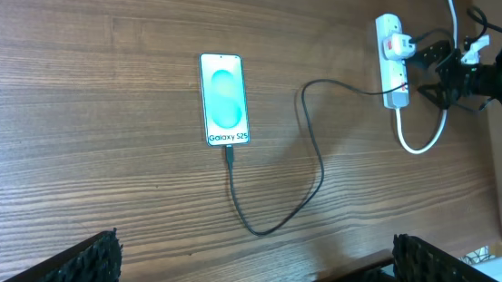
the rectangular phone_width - 0.07 metres.
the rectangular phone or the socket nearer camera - The rectangular phone.
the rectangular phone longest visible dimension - 0.14 metres.
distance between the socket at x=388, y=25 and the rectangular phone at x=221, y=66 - 0.40 metres.
